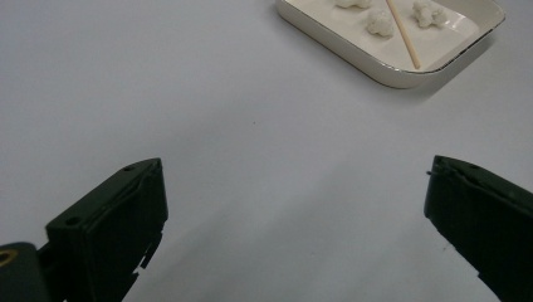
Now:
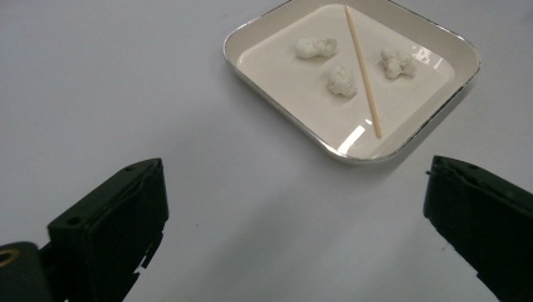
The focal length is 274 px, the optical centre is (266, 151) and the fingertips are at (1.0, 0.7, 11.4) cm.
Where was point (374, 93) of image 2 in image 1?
[409, 36]
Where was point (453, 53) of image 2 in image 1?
[476, 10]
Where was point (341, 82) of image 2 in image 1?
[382, 19]
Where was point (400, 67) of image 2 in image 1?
[432, 16]
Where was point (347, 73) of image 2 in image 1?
[387, 13]
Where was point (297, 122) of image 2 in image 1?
[346, 43]
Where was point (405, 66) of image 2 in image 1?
[437, 15]
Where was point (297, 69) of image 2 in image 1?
[337, 15]
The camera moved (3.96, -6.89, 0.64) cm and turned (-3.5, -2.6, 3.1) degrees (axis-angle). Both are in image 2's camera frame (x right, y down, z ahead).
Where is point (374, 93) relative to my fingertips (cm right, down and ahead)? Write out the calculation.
Same point in image 1: (409, 36)
Lens distortion: small
Corrected for the turn = (409, 36) rotated by (3.5, 2.6, -3.1) degrees = (422, 4)
Disparity in y = 4 - 93 = -89 px
Pixels from centre = 4 - 151 = -147 px
Depth = (focal length * move down - pixels from centre * move ahead) / disparity = (274 * (-6.89) - (-147) * 0.64) / (-89) = (-1887.86 - (-94.08)) / (-89) = -1793.78 / (-89) = 20.2 cm
Right of the camera = (x - centre x) * depth / focal length = (374 - 266) * 20.2 / 274 = 8.0 cm
Down from the camera = (y - centre y) * depth / focal length = (93 - 151) * 20.2 / 274 = -4.3 cm
From the fingertips = (right, down, depth) - fingertips = (8.0, -4.3, 20.2) - (1.0, 0.7, 11.4) = (7.0, -5.0, 8.8) cm
Would the fingertips close on that exact spot? no
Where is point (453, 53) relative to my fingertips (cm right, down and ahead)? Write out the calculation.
Same point in image 1: (476, 10)
Lens distortion: small
Corrected for the turn = (476, 10) rotated by (3.5, 2.6, -3.1) degrees = (496, -30)
Disparity in y = -30 - 53 = -83 px
Pixels from centre = -30 - 151 = -181 px
Depth = (focal length * move down - pixels from centre * move ahead) / disparity = (274 * (-6.89) - (-181) * 0.64) / (-83) = (-1887.86 - (-115.84)) / (-83) = -1772.02 / (-83) = 21.3 cm
Right of the camera ~ 14.7 cm
Down from the camera ~ -7.7 cm
From the fingertips = (right, down, depth) - fingertips = (14.7, -7.7, 21.3) - (1.0, 0.7, 11.4) = (13.7, -8.4, 9.9) cm
Would the fingertips close on that exact spot? no
